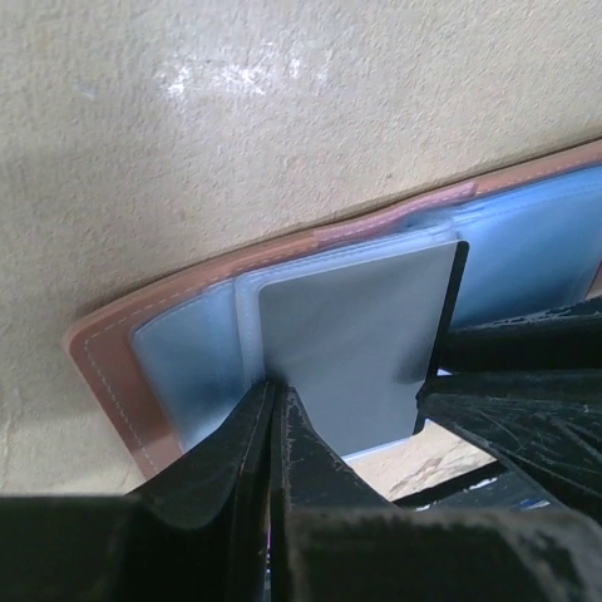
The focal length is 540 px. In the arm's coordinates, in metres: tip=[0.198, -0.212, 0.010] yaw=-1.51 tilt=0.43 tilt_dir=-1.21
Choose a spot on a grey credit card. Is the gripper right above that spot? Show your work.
Grey credit card: at (353, 345)
Going straight down, the gripper lands at: (264, 375)
Gap right in the picture ≈ 0.023 m
Gap up in the picture ≈ 0.011 m
Picture right, in the arm's axes = (cos(yaw), sin(yaw)) = (cos(-1.51), sin(-1.51)) = (0.061, -0.998)
Picture up, in the arm's axes = (-sin(yaw), cos(yaw)) = (0.998, 0.061)
Move = gap right × picture right + gap up × picture up = 0.023 × (0.061, -0.998) + 0.011 × (0.998, 0.061) = (0.012, -0.022) m
New position = tip + move = (0.198, -0.212) + (0.012, -0.022) = (0.210, -0.234) m
Length of the move = √(0.012² + (-0.022)²) = 0.025 m
Lined up (within 0.02 m)? 0.025 ≥ 0.02, so no
